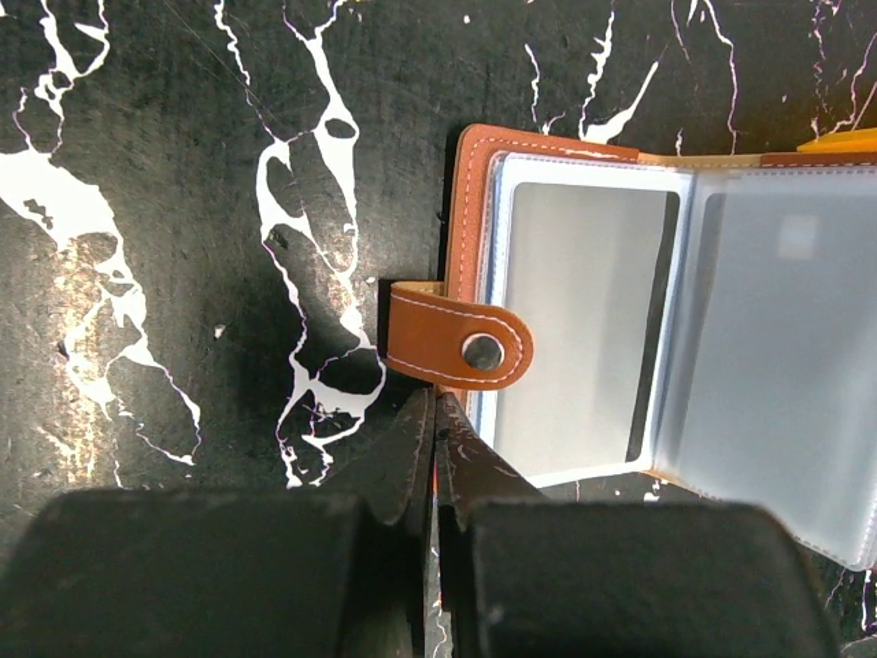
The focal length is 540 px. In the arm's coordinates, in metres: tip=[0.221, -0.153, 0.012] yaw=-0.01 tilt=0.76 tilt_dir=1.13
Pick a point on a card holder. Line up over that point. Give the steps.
Card holder: pixel (692, 295)
Going straight down, the gripper lands at: (432, 402)
Error right in the picture ≈ 0.077 m
Error up in the picture ≈ 0.030 m
Picture right, in the arm's axes = (cos(yaw), sin(yaw)) = (cos(-0.01), sin(-0.01)) = (1.000, -0.010)
Picture up, in the arm's axes = (-sin(yaw), cos(yaw)) = (0.010, 1.000)
Move = error right × picture right + error up × picture up = 0.077 × (1.000, -0.010) + 0.030 × (0.010, 1.000) = (0.077, 0.029) m
New position = tip + move = (0.221, -0.153) + (0.077, 0.029) = (0.298, -0.124) m
Distance to move = √(0.077² + 0.029²) = 0.082 m
Lined up already (within 0.02 m)? 0.082 ≥ 0.02, so no
